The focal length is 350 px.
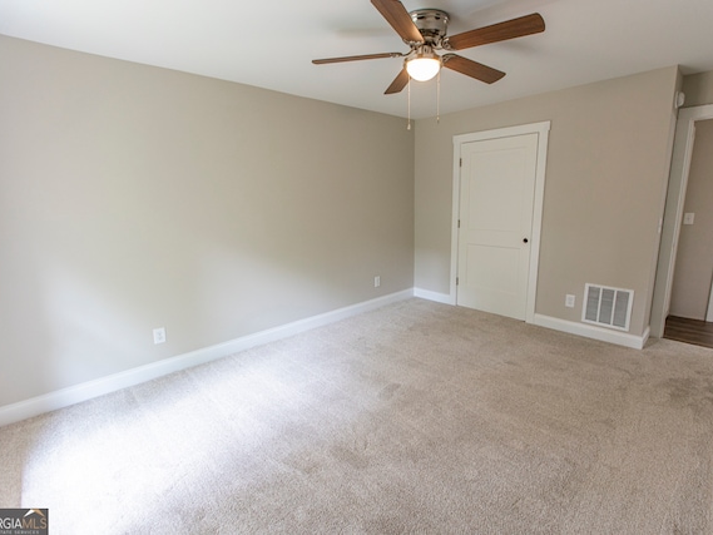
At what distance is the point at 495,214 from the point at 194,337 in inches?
128

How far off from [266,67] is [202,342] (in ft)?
7.34

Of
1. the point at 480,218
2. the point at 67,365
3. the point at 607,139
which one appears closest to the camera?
the point at 67,365

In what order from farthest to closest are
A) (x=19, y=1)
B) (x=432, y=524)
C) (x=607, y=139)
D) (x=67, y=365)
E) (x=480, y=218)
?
(x=480, y=218), (x=607, y=139), (x=67, y=365), (x=19, y=1), (x=432, y=524)

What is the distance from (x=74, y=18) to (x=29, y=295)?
1.63 metres

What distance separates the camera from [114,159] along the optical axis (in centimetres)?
248

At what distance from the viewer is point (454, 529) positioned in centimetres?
145

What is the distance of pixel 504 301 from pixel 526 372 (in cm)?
138

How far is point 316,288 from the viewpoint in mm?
3767

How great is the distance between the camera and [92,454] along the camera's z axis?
2004 mm

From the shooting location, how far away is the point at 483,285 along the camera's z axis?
13.6 feet

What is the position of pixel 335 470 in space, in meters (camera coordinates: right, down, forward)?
(-0.11, 1.04, 1.81)

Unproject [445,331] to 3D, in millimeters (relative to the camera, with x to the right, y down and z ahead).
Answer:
(915, 655, 3590)

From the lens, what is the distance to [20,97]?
2.16 meters

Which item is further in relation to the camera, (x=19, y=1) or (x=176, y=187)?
(x=176, y=187)

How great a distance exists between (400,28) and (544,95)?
7.75 ft

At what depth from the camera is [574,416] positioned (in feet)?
7.05

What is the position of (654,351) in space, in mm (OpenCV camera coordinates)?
(2583, 727, 2967)

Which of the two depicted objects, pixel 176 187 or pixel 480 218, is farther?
pixel 480 218

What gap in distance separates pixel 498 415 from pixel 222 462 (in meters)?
1.63

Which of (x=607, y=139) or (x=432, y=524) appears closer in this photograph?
(x=432, y=524)

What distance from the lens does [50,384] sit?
242cm

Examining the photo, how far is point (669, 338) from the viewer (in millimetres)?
3237
